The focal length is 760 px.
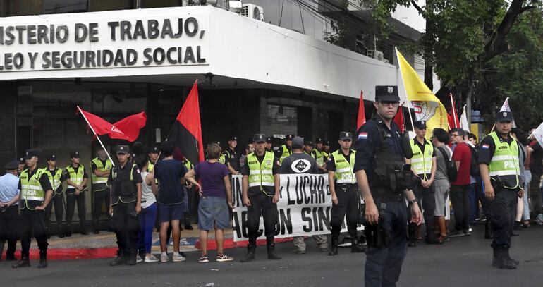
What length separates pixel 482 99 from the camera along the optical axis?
3195 cm

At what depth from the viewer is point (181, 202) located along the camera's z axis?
11609 millimetres

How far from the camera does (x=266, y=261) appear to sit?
443 inches

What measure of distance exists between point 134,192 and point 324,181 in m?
3.30

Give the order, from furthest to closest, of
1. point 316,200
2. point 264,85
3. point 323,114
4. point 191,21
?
point 323,114, point 264,85, point 191,21, point 316,200

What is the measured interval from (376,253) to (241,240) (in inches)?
209

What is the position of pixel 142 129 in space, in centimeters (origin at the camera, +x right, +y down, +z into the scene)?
(-291, -32, 1698)

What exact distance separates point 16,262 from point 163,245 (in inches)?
103

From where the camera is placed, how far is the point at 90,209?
54.2 feet

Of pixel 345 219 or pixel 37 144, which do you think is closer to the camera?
pixel 345 219

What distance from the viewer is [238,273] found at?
1011 centimetres

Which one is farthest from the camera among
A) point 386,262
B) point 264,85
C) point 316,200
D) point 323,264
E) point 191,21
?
point 264,85

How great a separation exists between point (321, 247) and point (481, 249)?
99.1 inches

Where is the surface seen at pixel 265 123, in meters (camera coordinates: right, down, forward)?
(-0.15, -0.52, 19.23)

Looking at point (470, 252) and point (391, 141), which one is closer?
point (391, 141)

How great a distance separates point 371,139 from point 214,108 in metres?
12.4

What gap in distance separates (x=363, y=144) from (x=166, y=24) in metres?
8.98

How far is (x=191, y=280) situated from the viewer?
9.70 m

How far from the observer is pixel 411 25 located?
27.4 m

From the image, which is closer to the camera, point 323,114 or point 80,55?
point 80,55

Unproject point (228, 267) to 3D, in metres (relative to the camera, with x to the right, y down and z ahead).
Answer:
(-0.61, 1.77, 10.77)

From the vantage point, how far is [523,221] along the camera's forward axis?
14742 millimetres

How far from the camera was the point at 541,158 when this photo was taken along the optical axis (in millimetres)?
15664
